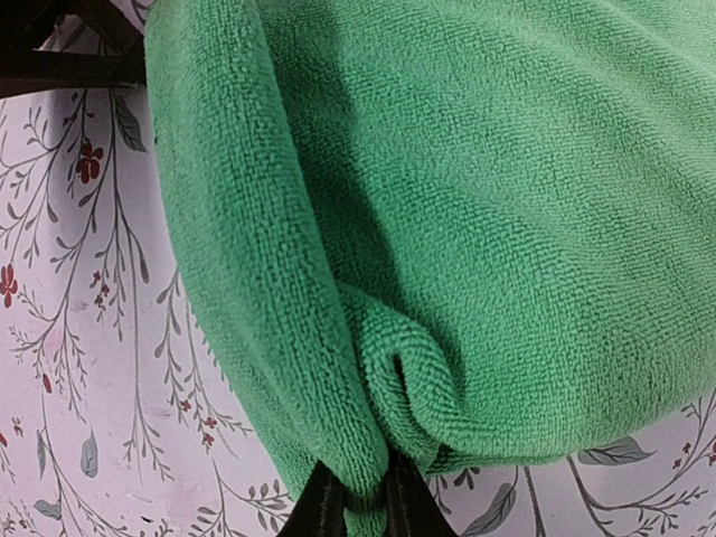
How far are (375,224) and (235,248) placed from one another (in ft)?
0.114

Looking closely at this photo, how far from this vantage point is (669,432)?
0.092 meters

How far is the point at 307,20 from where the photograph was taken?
0.304 feet

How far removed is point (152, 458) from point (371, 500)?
0.091m

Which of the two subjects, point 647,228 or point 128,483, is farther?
point 128,483

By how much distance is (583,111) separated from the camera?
0.082m

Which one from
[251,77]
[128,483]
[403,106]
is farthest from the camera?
[128,483]

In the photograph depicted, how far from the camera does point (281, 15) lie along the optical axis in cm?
9.3

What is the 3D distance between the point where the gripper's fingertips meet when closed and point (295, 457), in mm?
19

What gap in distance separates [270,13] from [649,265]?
0.125 metres

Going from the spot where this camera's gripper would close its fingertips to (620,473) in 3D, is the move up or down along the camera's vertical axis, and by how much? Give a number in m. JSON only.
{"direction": "down", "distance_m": 0.018}

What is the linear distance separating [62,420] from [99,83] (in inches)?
5.20

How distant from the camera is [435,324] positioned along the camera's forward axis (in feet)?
0.275

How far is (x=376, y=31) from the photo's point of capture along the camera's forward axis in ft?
0.298

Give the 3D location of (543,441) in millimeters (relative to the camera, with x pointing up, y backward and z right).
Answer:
(-39, -72, 41)

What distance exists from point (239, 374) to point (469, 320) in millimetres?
55

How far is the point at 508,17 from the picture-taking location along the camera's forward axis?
0.282ft

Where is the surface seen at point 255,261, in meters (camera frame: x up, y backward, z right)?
(0.001, -0.069, -0.019)

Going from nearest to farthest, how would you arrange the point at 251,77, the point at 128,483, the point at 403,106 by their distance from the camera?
the point at 251,77 < the point at 403,106 < the point at 128,483

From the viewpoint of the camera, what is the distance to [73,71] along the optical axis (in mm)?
92

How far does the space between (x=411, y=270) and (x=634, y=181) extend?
0.065 m

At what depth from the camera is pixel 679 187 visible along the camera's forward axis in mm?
78

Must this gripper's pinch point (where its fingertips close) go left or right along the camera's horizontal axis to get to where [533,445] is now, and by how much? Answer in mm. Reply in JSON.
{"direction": "right", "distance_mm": 37}

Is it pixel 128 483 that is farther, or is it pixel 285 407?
pixel 128 483

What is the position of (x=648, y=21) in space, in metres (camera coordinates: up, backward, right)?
(0.083, -0.085, 0.098)

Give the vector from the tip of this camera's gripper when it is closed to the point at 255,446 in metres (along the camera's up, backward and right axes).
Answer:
(-0.004, -0.014, -0.034)
